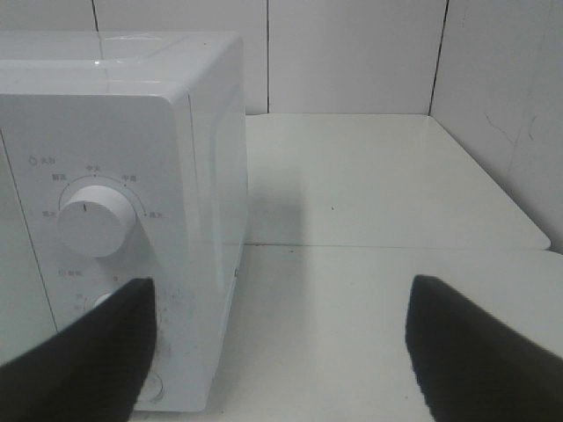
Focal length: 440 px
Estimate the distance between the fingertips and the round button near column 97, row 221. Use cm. approximately 15.1 cm
